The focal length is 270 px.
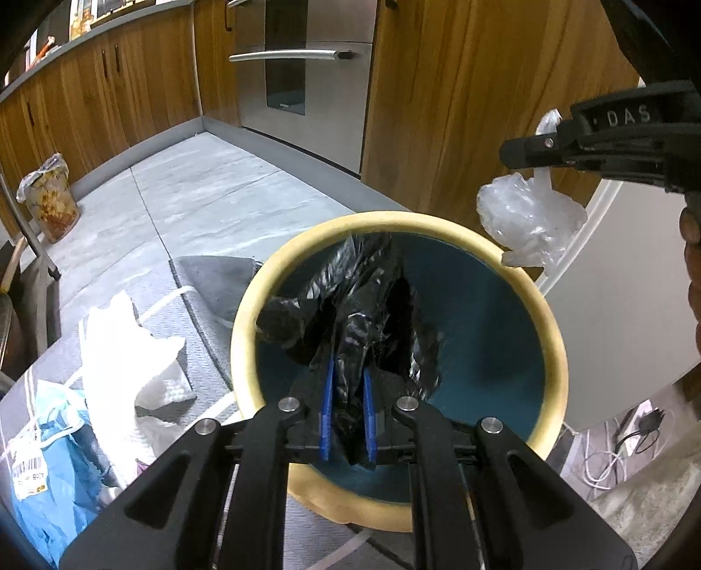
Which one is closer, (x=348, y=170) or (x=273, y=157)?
(x=348, y=170)

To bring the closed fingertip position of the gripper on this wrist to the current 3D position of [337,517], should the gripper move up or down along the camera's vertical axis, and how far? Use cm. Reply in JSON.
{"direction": "down", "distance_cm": 8.4}

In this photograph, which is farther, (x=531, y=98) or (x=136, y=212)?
(x=136, y=212)

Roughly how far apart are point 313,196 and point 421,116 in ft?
1.315

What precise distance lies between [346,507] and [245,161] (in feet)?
3.328

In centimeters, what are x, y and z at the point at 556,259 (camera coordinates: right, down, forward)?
(12.2, -1.7, 12.2)

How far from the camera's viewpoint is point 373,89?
412mm

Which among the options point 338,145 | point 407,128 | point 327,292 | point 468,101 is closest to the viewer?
point 327,292

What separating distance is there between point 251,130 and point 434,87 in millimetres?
713

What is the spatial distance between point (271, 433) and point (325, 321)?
0.196 feet

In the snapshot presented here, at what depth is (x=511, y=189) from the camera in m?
0.124

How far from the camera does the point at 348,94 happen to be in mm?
456

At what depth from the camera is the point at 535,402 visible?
0.162 meters

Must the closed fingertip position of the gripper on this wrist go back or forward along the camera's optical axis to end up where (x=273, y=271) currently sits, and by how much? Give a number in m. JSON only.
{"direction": "forward", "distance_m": 0.066}

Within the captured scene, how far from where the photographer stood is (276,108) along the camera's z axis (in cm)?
63.6

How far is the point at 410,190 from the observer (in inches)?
19.96

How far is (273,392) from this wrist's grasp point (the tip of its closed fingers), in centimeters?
6.0

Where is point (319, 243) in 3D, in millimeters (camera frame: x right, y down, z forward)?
(-24, -37, 226)

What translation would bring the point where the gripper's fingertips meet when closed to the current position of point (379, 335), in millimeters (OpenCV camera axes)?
(13, -16, -25)

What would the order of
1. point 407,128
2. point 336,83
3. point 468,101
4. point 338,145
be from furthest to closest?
point 338,145, point 336,83, point 407,128, point 468,101

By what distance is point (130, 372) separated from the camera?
0.163 metres

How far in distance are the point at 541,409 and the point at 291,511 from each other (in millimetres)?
188

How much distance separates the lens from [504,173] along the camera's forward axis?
345mm

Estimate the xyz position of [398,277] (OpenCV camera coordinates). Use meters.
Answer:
(0.023, -0.004, 0.119)

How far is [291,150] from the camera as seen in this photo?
28.07 inches

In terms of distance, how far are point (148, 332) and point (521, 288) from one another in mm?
338
